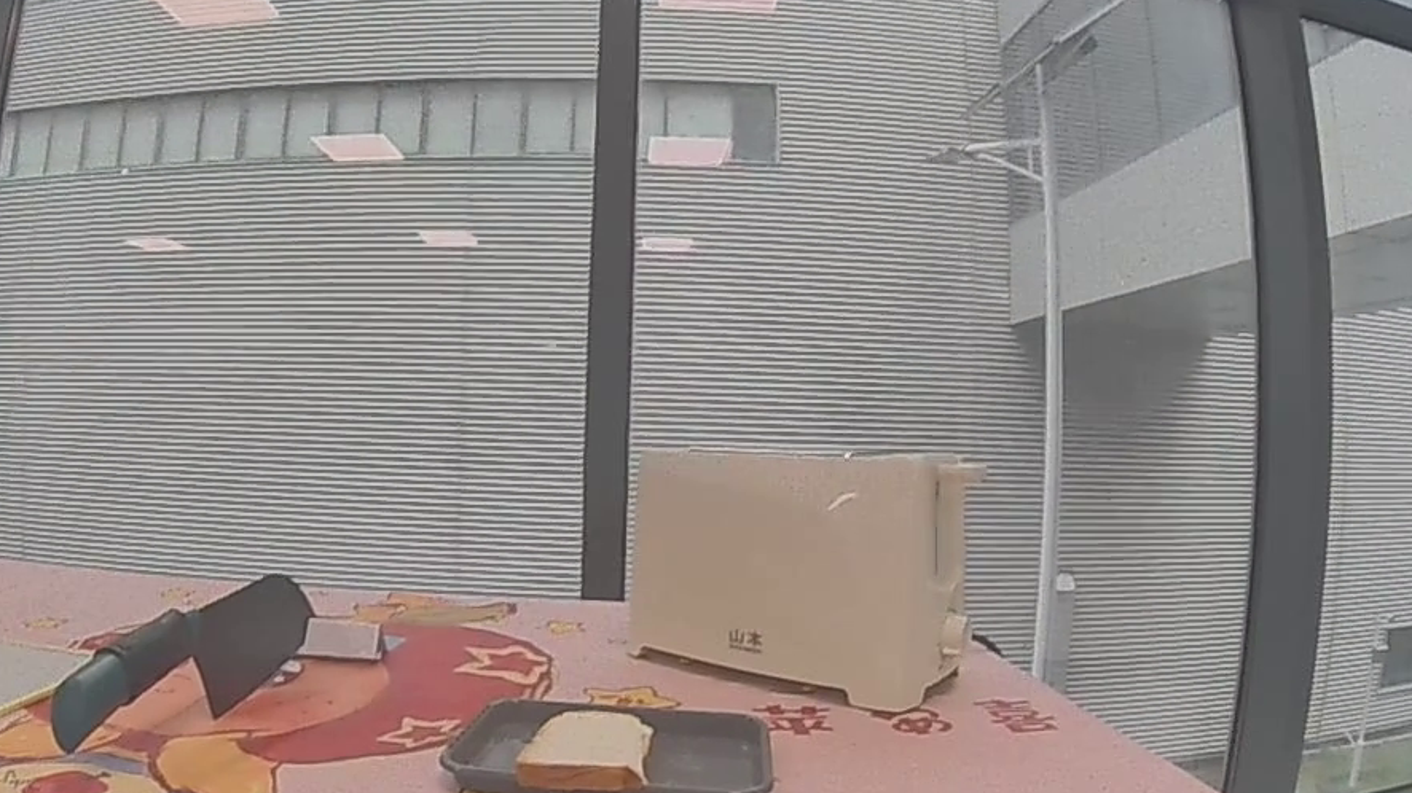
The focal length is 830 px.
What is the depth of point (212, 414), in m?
1.62
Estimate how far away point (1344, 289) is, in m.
1.56
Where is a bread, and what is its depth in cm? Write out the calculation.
Location: (582, 752)
Edge pixels: (523, 751), (647, 751)
Size in pixels = 647 − 523 = 124 px
Actual size ≈ 5.8 cm
Depth = focal length × actual size / size in pixels = 830 × 5.8 / 124 = 38.8 cm
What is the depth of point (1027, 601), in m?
1.58
